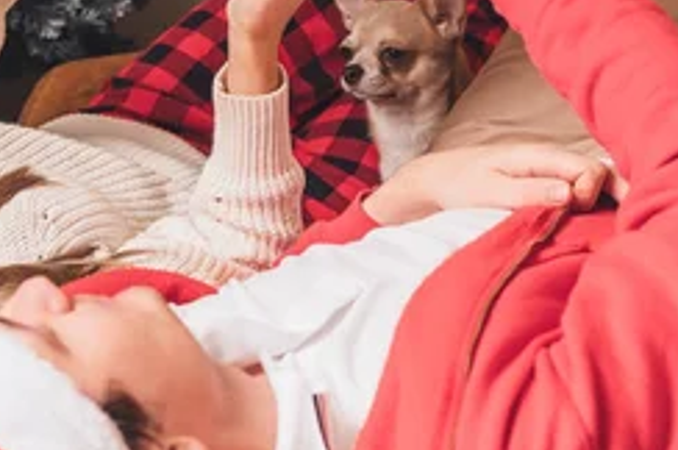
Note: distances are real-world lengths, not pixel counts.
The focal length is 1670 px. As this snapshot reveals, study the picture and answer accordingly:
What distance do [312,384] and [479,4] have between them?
1302 mm

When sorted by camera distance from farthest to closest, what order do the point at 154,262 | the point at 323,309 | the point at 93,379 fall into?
the point at 154,262
the point at 323,309
the point at 93,379

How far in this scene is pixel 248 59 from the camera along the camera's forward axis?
156cm

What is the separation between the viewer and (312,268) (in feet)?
3.91

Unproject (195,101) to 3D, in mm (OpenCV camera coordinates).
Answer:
(-181, -156, 2108)

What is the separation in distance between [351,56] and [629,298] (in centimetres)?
118

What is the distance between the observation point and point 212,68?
6.94 feet

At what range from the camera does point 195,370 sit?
0.93m

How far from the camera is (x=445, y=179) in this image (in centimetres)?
130

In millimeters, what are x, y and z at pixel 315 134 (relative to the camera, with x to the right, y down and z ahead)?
(-31, -120, 2214)

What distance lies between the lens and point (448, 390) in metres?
0.96

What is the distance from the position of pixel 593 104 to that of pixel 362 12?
1.09 meters

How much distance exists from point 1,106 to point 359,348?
2153 millimetres

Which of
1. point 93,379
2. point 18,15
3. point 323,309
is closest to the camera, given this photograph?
point 93,379

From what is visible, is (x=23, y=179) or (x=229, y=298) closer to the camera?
(x=229, y=298)

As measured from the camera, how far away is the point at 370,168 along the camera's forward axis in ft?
7.07

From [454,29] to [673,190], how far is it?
3.83ft

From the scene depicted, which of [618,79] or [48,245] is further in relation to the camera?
[48,245]

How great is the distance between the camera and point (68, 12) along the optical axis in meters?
2.50

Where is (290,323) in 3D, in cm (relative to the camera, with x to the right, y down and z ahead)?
(-3, 6, 109)

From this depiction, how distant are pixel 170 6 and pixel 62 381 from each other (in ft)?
8.00

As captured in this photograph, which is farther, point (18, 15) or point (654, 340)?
point (18, 15)

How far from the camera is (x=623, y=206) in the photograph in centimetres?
101
